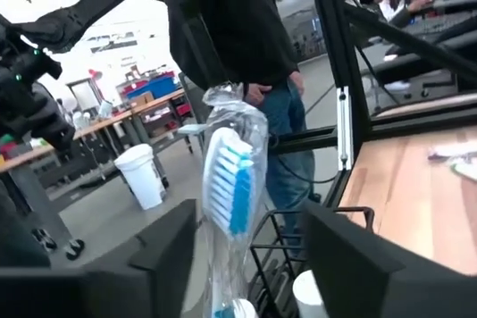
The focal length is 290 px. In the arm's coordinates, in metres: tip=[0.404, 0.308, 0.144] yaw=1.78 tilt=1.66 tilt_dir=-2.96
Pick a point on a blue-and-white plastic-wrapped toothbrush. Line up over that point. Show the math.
Blue-and-white plastic-wrapped toothbrush: at (230, 201)
Spot straight below the gripper: below the image
Error right in the image ≈ -0.001 m
Error up in the image ≈ -0.026 m (measured parallel to the ground, though from here the point appears above the landing spot)
Image right, in the arm's axes = (cos(yaw), sin(yaw)) = (cos(1.78), sin(1.78)) = (-0.208, 0.978)
Image up, in the arm's axes = (-sin(yaw), cos(yaw)) = (-0.978, -0.208)
Move = error right × image right + error up × image up = -0.001 × (-0.208, 0.978) + (-0.026) × (-0.978, -0.208) = (0.026, 0.004) m
Target = tip + move = (0.404, 0.308) + (0.026, 0.004) = (0.430, 0.312) m
Distance to move = √(0.026² + 0.004²) = 0.026 m
Already lined up (within 0.02 m)? 0.026 ≥ 0.02, so no
